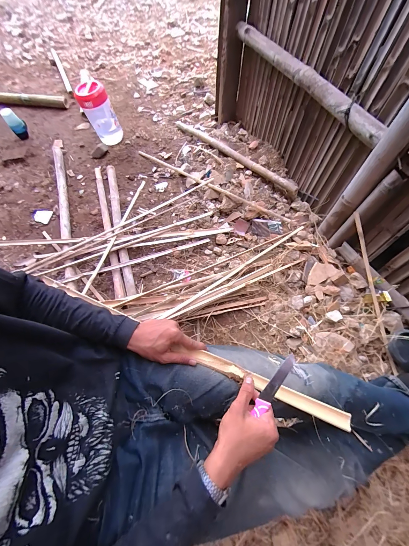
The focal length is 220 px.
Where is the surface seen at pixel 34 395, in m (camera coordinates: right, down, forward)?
(-0.238, 0.172, 0.310)

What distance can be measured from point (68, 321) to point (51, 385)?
106 mm

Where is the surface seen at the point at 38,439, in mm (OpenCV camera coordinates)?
(-222, 222, 295)

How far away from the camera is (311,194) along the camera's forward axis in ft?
3.260

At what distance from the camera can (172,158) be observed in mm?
1251

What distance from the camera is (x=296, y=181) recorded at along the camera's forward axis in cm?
105.3

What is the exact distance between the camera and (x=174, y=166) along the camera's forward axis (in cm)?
123.2

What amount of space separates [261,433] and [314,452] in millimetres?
207

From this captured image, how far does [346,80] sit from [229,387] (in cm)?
98.5

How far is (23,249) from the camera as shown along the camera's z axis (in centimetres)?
98.1

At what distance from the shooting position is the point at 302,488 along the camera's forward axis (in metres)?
0.406

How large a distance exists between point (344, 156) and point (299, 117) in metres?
0.295

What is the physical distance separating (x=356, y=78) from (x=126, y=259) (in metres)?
1.015

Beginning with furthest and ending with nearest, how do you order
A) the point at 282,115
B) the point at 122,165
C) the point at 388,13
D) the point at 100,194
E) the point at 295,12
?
the point at 122,165 > the point at 100,194 > the point at 282,115 > the point at 295,12 > the point at 388,13

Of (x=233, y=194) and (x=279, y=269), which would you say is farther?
(x=233, y=194)

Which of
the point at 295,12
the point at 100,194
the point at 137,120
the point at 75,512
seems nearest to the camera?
the point at 75,512

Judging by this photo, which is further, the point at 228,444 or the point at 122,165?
the point at 122,165

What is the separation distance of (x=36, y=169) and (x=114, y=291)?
962mm

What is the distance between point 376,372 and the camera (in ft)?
2.334

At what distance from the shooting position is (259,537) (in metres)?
0.532

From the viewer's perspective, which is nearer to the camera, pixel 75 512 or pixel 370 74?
pixel 75 512

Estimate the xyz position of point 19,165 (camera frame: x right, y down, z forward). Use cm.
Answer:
(-105.4, -61.0, 126.2)

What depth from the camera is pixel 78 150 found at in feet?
4.290
